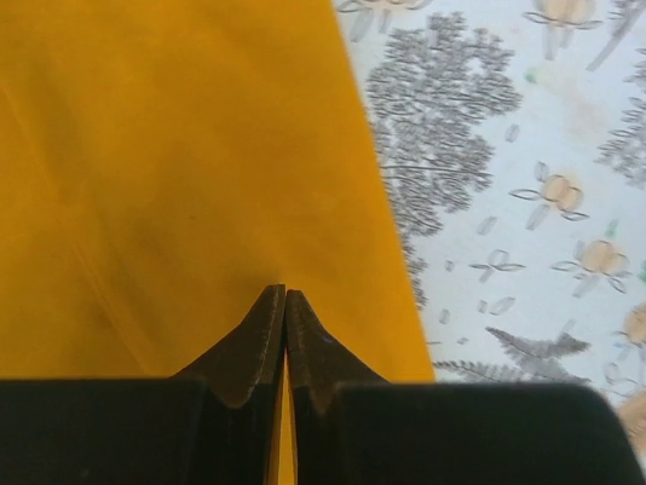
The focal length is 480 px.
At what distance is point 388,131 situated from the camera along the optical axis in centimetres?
15.5

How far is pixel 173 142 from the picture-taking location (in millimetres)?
136

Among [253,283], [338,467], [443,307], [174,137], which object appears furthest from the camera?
[443,307]

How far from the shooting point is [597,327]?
20.3 centimetres

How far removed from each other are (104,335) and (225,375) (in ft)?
0.31

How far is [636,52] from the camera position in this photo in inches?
6.43

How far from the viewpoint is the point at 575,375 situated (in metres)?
0.21

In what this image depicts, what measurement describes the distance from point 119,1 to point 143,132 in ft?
0.11

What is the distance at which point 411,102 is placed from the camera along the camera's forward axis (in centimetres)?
15.3

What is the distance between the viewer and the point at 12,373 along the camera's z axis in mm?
150

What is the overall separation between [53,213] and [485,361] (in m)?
0.17

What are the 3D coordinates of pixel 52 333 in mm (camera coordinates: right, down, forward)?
(-89, 30, 149)

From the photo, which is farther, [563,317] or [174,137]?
[563,317]

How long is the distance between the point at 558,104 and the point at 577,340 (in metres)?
0.10

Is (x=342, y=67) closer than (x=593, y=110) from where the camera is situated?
Yes

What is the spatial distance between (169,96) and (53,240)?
0.06 meters

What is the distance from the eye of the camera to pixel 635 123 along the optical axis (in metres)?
0.17

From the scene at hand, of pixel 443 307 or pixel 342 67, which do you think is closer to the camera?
pixel 342 67

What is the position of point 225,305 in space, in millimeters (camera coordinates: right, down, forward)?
(-32, 21, 156)

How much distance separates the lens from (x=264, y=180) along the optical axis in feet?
0.48

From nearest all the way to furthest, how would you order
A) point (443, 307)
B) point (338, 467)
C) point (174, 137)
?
point (338, 467)
point (174, 137)
point (443, 307)

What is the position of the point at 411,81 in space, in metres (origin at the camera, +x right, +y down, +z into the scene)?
(0.028, -0.051, 0.151)
